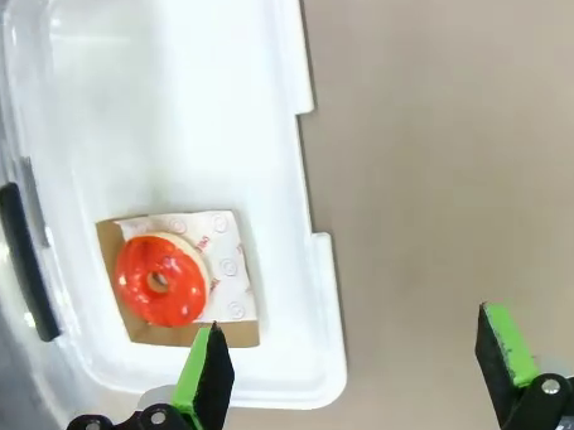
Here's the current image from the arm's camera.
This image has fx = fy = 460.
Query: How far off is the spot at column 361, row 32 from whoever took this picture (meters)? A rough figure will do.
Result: About 0.34 meters
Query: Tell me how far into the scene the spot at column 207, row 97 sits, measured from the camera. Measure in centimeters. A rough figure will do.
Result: About 37 centimeters
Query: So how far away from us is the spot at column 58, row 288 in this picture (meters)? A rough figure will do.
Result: About 0.46 meters
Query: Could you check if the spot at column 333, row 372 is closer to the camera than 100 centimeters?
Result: Yes
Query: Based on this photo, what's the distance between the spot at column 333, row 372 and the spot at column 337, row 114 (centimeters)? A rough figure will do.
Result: About 23 centimeters
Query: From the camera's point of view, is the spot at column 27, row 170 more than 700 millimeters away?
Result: No
